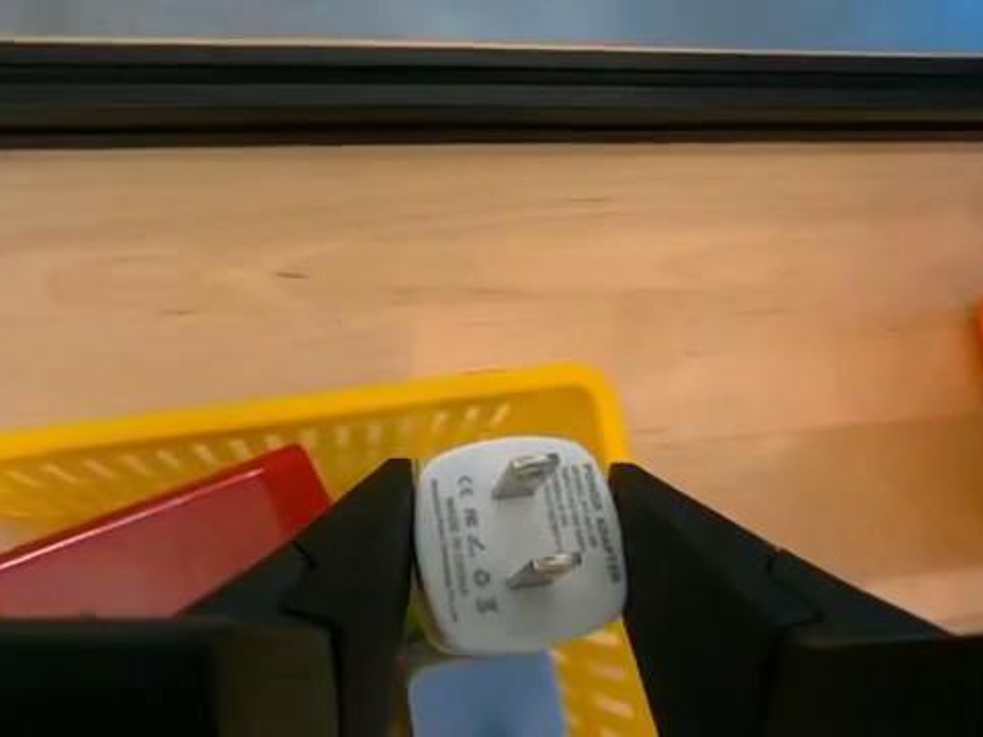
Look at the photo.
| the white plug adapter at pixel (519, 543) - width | 2.8 cm |
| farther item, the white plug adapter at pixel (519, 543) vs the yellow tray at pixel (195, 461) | the yellow tray |
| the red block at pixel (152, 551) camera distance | 10.7 cm |
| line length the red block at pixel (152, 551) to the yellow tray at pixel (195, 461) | 2.4 cm |
